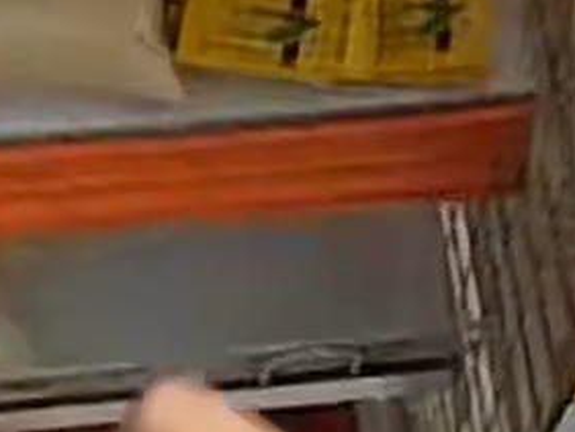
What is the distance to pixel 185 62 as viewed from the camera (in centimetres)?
48.7

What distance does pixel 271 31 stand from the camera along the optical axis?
1.595ft

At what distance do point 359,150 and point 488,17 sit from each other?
0.063m

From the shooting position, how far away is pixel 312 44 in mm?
491

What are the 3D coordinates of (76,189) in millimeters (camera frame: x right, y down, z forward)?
(-71, -9, 513)

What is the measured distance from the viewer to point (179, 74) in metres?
0.486

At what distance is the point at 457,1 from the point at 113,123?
12.3 cm

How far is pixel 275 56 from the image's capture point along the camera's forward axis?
48.6 cm

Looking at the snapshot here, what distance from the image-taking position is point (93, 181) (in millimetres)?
511

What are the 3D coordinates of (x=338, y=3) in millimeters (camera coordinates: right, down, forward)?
(17, -71, 501)

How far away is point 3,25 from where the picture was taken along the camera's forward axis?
0.482 metres

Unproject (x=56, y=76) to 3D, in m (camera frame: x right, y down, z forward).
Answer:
(-0.074, -0.045, 0.487)

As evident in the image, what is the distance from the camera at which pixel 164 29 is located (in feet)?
1.607

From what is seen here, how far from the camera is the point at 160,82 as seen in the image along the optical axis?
19.14 inches
